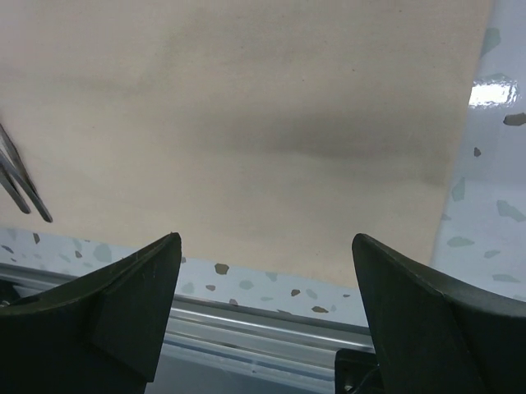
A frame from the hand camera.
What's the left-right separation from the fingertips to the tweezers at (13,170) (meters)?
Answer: 0.218 m left
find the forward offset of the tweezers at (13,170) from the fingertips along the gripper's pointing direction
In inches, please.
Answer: 4.5 in
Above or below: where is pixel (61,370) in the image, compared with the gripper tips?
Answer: below
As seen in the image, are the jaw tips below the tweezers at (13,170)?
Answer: yes
